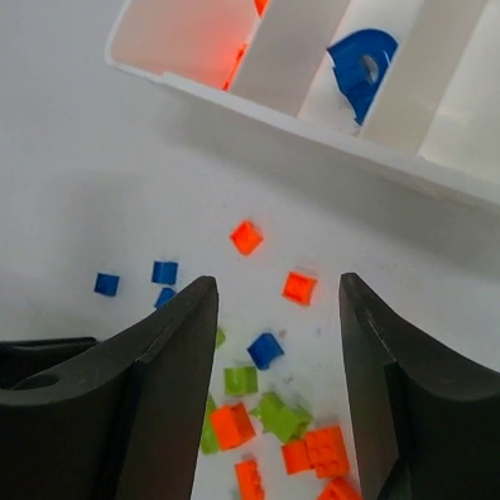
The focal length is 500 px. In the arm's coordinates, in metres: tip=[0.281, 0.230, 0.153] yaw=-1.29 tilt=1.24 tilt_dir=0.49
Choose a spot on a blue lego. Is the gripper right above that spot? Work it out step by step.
Blue lego: at (361, 56)
Spot straight below the gripper: (420, 324)
Gap right in the picture: about -0.012 m
Gap up in the picture: about 0.148 m
Picture right, in the arm's axes = (cos(yaw), sin(yaw)) = (cos(-1.29), sin(-1.29)) = (0.277, -0.961)
Picture up, in the arm's axes = (-sin(yaw), cos(yaw)) = (0.961, 0.277)
Move = gap right * picture right + gap up * picture up = -0.012 * (0.277, -0.961) + 0.148 * (0.961, 0.277) = (0.139, 0.053) m
Goal = tip + move = (0.281, 0.230) + (0.139, 0.053) = (0.420, 0.283) m
Length of the move = sqrt(0.139^2 + 0.053^2) = 0.149 m
Lined up (within 0.02 m)? 0.149 >= 0.02, so no
